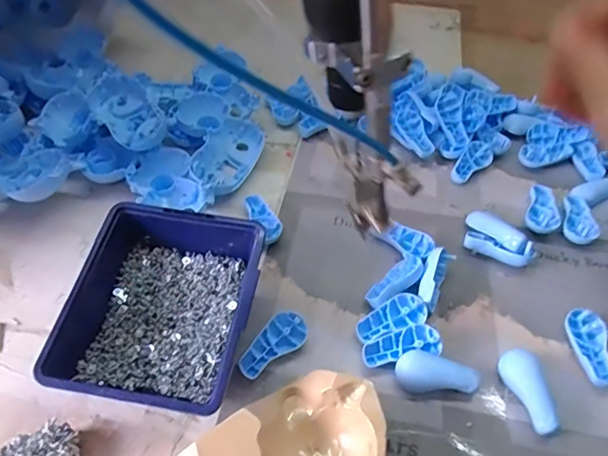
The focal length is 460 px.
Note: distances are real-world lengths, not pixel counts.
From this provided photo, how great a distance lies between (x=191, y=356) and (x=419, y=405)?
0.639 ft

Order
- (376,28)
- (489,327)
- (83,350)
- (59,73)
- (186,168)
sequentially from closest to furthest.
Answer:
1. (376,28)
2. (83,350)
3. (489,327)
4. (186,168)
5. (59,73)

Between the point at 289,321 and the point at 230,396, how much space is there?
0.08 meters

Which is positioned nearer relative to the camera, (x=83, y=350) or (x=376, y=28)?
(x=376, y=28)

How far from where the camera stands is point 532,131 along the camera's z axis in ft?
1.98

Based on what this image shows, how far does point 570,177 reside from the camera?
0.56 m

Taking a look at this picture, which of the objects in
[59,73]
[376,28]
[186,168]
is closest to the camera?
[376,28]

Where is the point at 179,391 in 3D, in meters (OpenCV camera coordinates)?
(-0.102, 0.135, 0.382)

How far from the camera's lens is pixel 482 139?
588mm

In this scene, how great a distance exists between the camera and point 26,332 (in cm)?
43.0

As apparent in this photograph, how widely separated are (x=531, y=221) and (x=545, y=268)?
0.184ft

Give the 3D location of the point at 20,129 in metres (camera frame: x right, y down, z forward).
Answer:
(-0.342, -0.118, 0.559)

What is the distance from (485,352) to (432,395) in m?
0.07

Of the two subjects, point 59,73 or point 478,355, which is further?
point 59,73

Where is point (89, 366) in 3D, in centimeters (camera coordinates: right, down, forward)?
(-17.6, 11.4, 38.1)

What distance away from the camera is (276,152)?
1.931 feet

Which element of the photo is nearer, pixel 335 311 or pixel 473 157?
pixel 335 311

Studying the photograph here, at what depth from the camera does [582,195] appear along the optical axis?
20.92 inches

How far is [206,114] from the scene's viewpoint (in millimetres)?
591

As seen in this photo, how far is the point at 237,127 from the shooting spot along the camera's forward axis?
23.21 inches

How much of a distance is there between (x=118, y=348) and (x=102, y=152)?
10.70 inches

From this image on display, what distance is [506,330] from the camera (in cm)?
43.6

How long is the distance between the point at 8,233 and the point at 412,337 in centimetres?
43.5
